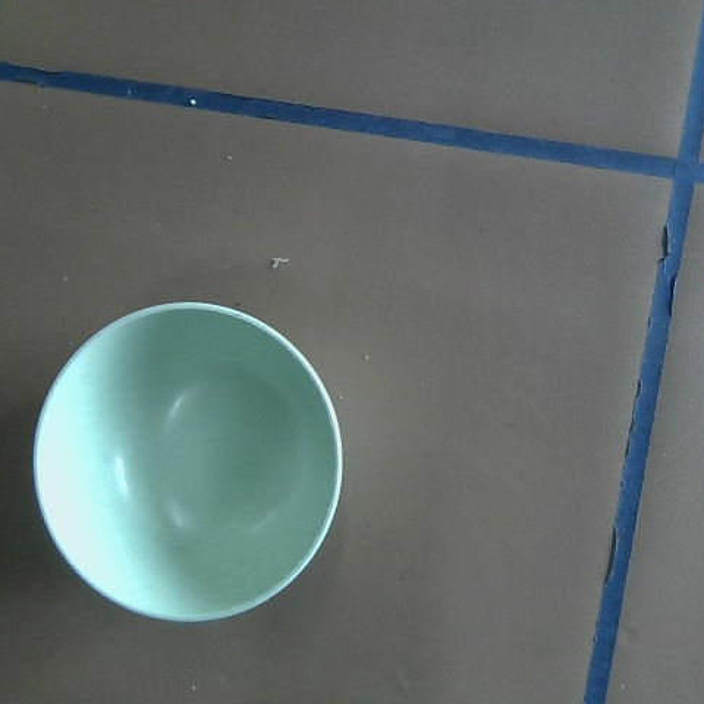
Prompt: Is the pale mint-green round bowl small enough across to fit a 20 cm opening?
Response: yes

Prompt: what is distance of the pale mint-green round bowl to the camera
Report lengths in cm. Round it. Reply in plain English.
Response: Somewhere near 33 cm.

